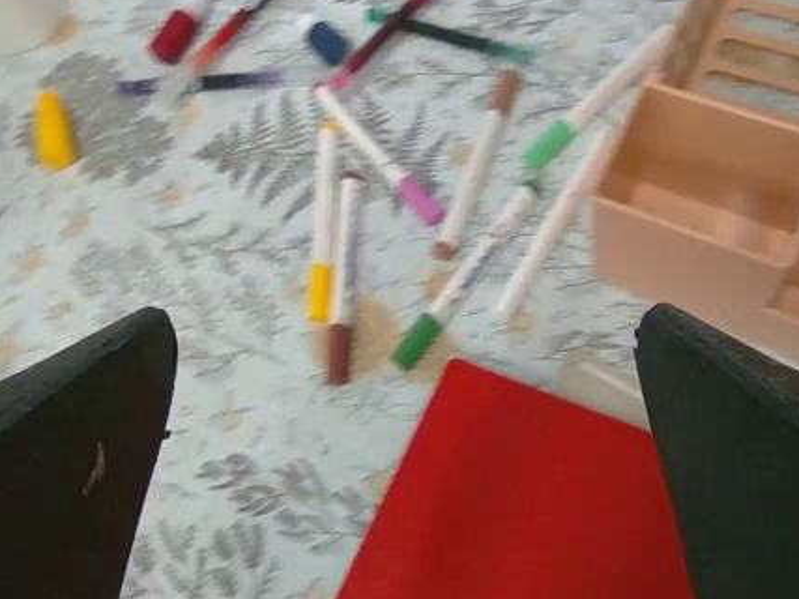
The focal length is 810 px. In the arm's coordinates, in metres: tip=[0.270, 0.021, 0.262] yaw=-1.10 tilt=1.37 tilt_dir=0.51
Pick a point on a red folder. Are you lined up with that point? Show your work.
Red folder: pixel (521, 568)
Where the gripper would land if lowered straight down: (518, 512)
Error right in the picture ≈ -0.001 m
Error up in the picture ≈ -0.023 m
Picture right, in the arm's axes = (cos(yaw), sin(yaw)) = (cos(-1.10), sin(-1.10)) = (0.454, -0.891)
Picture up, in the arm's axes = (-sin(yaw), cos(yaw)) = (0.891, 0.454)
Move = error right · picture right + error up · picture up = -0.001 · (0.454, -0.891) + (-0.023) · (0.891, 0.454) = (-0.021, -0.010) m
New position = tip + move = (0.270, 0.021) + (-0.021, -0.010) = (0.249, 0.011) m
Length of the move = √((-0.021)² + (-0.010)²) = 0.023 m
Lined up (within 0.02 m)? 0.023 ≥ 0.02, so no
